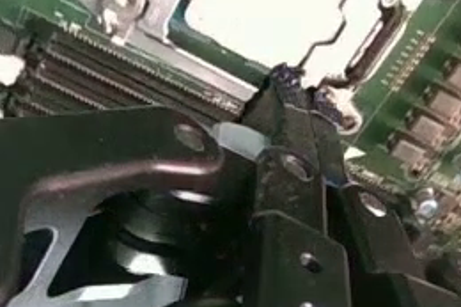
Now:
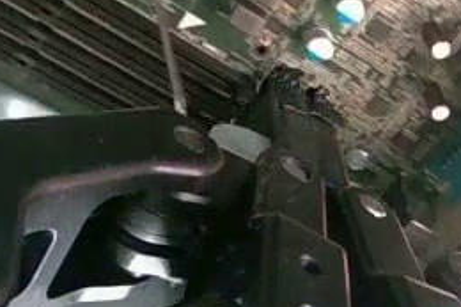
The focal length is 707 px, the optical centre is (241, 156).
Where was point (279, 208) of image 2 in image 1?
on the gripper
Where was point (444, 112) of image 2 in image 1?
out of view
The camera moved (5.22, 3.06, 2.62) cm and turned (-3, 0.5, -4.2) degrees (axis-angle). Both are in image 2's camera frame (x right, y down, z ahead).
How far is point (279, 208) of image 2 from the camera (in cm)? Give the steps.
Same point in image 1: it moves with the camera, so can't triangulate
Depth ≈ 10.5 cm
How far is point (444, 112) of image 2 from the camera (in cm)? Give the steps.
Same point in image 1: out of view, so can't triangulate
Depth ≈ 21.7 cm
